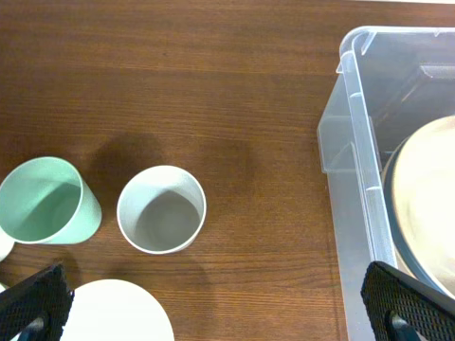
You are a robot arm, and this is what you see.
1. Of the two objects the container at pixel (x=424, y=74) and the white cup at pixel (x=163, y=200), which is at the greater distance from the gripper's fingertips?
The container
2. Compared with the green cup at pixel (x=46, y=208), is the white cup at pixel (x=163, y=200) on the right or the left in the picture?
Right
3. To drag the green cup at pixel (x=46, y=208) across to the container at pixel (x=424, y=74), does it go up or down in the image?
Up
4. Would 100 millimeters of travel straight ahead put the fingertips further forward than the green cup at pixel (x=46, y=208)?
Nope
